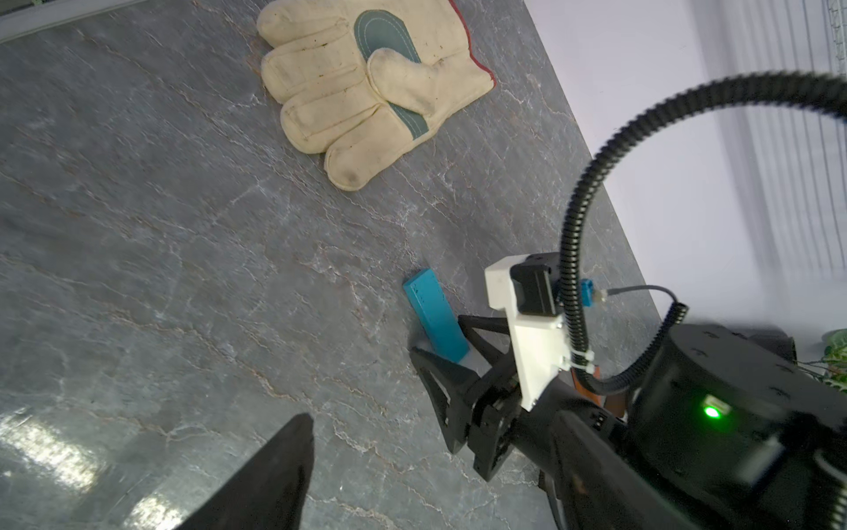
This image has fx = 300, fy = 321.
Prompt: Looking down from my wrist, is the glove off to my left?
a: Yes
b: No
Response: a: Yes

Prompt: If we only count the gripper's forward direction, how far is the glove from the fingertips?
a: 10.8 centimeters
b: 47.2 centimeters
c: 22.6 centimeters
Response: c: 22.6 centimeters

